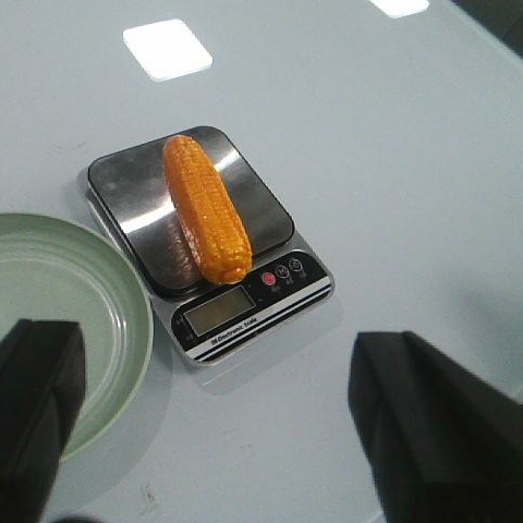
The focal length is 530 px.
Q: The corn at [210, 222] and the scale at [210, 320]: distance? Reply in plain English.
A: Around 7.4 centimetres.
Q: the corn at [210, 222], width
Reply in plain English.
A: My estimate is 4.0 centimetres.
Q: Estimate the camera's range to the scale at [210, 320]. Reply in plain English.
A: Close to 39.9 centimetres.
